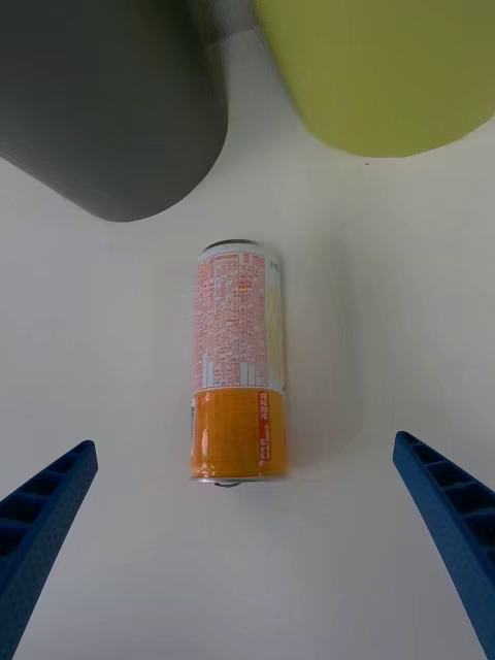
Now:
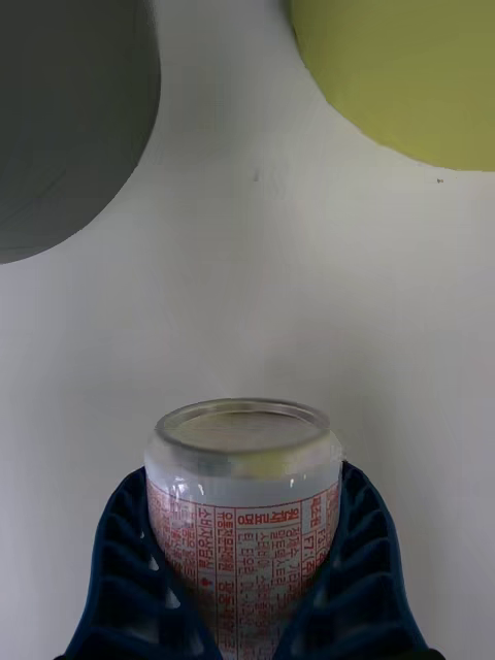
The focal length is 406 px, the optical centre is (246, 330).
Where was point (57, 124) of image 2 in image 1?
[170, 139]
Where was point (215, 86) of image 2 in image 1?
[253, 129]
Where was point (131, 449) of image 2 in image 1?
[187, 304]
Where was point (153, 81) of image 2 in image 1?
[221, 129]
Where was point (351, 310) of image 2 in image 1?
[309, 231]
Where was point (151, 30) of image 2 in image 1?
[225, 107]
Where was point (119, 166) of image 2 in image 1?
[200, 167]
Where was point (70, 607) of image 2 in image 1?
[144, 385]
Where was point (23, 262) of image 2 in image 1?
[151, 217]
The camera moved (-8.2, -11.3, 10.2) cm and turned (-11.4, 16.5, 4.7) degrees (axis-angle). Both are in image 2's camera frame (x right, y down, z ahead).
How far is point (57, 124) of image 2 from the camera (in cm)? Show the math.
Same point in image 1: (170, 139)
Lens distortion: small
Corrected for the turn = (170, 139) rotated by (11.4, -16.5, -4.7) degrees = (-7, 11)
Shift in y = 11 - 124 = -113 px
Pixels from centre = 11 - 330 = -319 px
Depth = (focal length × move down - pixels from centre × move ahead) / shift = (406 × (-11.3) - (-319) × 10.2) / (-113) = (-4587.8 - (-3253.8)) / (-113) = -1334 / (-113) = 11.8 cm
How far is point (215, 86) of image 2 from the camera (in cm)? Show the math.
Same point in image 1: (253, 129)
Lens distortion: small
Corrected for the turn = (253, 129) rotated by (11.4, -16.5, -4.7) degrees = (102, 8)
Shift in x = 102 - 215 = -113 px
Pixels from centre = 102 - 246 = -144 px
Depth = (focal length × move right - pixels from centre × move ahead) / shift = (406 × (-8.2) - (-144) × 10.2) / (-113) = (-3329.2 - (-1468.8)) / (-113) = -1860.4 / (-113) = 16.5 cm
